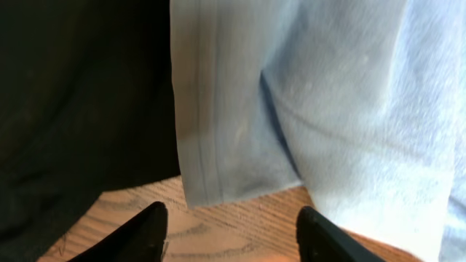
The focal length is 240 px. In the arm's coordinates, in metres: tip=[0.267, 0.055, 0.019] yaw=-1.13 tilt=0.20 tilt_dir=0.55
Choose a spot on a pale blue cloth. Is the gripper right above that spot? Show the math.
Pale blue cloth: at (319, 90)
Spot straight below the gripper: (232, 194)
Gap right in the picture: about 0.033 m
Gap up in the picture: about 0.050 m
Picture right, in the arm's axes = (cos(yaw), sin(yaw)) = (cos(-1.13), sin(-1.13)) = (0.427, -0.904)
Picture up, in the arm's axes = (-sin(yaw), cos(yaw)) = (0.904, 0.427)
Move = gap right * picture right + gap up * picture up = 0.033 * (0.427, -0.904) + 0.050 * (0.904, 0.427) = (0.059, -0.008) m
Goal = tip + move = (0.267, 0.055) + (0.059, -0.008) = (0.326, 0.047) m
Length of the move = sqrt(0.059^2 + (-0.008)^2) = 0.060 m
Lined up (within 0.02 m)? 0.060 >= 0.02, so no
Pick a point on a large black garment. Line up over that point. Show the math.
Large black garment: at (88, 139)
Spot straight below the gripper: (232, 194)
Gap right in the picture: about -0.066 m
Gap up in the picture: about 0.026 m
Picture right, in the arm's axes = (cos(yaw), sin(yaw)) = (cos(-1.13), sin(-1.13)) = (0.427, -0.904)
Picture up, in the arm's axes = (-sin(yaw), cos(yaw)) = (0.904, 0.427)
Move = gap right * picture right + gap up * picture up = -0.066 * (0.427, -0.904) + 0.026 * (0.904, 0.427) = (-0.005, 0.071) m
Goal = tip + move = (0.267, 0.055) + (-0.005, 0.071) = (0.262, 0.126) m
Length of the move = sqrt((-0.005)^2 + 0.071^2) = 0.071 m
Lined up before the move (within 0.02 m)? 0.071 >= 0.02, so no
